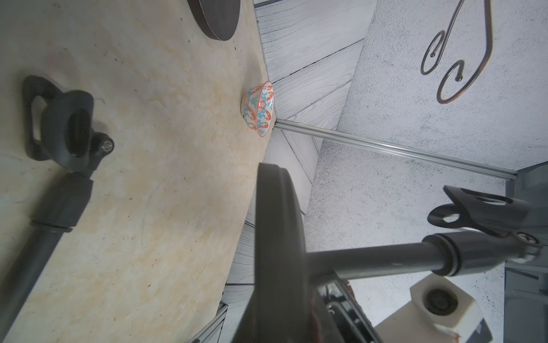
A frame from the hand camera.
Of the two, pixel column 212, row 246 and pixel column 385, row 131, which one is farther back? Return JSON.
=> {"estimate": "pixel column 385, row 131"}
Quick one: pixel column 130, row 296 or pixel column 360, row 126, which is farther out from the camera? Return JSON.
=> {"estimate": "pixel column 360, row 126"}
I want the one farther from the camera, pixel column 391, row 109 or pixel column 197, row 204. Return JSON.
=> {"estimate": "pixel column 391, row 109"}
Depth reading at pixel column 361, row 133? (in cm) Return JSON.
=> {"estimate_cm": 77.9}
